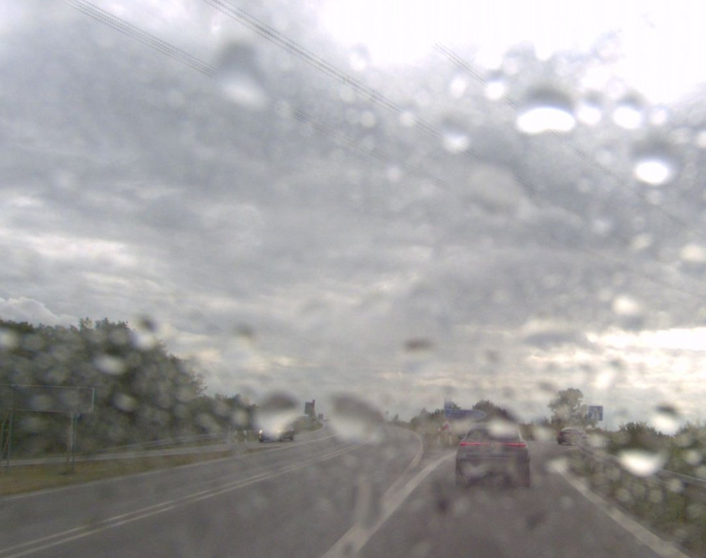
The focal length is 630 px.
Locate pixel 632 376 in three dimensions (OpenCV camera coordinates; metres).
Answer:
(15.62, 5.07, 32.97)

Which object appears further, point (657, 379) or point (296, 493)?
point (657, 379)

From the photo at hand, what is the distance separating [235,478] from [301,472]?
196cm

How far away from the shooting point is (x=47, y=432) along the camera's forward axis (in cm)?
4461

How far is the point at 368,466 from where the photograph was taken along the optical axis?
65.7 ft

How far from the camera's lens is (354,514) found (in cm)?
974

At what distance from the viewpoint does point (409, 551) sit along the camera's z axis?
672cm

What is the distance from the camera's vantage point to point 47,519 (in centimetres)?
1054

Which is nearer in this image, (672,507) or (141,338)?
(672,507)

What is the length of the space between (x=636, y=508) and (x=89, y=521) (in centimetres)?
894

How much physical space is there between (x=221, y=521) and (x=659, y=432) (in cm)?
2955

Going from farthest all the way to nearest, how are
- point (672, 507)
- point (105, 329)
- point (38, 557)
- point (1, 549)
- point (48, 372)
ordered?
point (105, 329) > point (48, 372) > point (672, 507) > point (1, 549) > point (38, 557)

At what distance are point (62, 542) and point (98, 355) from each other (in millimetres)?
46137

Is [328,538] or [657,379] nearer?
[328,538]

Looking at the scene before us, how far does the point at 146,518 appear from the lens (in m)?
9.86

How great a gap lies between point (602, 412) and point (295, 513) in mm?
27921

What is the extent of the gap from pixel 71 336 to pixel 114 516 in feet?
145

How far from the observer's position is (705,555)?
6.15 meters

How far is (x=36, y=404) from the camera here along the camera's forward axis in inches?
833

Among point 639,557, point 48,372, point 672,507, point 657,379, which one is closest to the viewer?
point 639,557

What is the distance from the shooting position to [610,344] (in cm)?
3371

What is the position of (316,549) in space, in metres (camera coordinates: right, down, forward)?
(-0.43, 3.11, 7.18)

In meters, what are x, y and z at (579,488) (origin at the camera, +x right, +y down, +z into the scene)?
(5.10, 4.55, 13.05)
